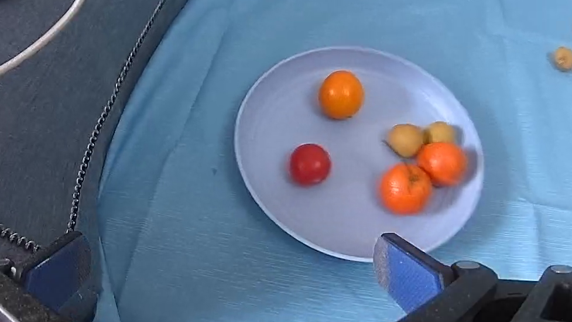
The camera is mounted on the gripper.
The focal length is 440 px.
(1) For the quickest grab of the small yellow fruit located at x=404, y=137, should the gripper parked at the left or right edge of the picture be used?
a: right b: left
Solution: a
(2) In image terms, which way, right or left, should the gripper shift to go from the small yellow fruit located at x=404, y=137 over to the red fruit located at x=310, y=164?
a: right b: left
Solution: b
